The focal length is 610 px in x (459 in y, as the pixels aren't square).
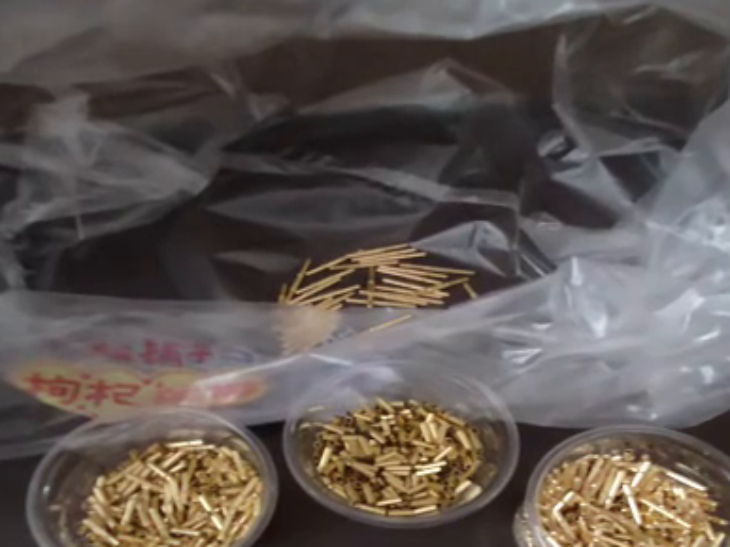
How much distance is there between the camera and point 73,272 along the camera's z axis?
0.293 m

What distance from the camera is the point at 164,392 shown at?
223mm

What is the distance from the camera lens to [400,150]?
30.1 cm

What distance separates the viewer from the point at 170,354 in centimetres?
23.1

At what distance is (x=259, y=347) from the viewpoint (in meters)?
0.243

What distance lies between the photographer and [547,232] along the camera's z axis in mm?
294

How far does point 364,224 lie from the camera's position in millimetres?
293

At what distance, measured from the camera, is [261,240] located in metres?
0.288

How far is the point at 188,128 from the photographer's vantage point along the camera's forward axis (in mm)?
272
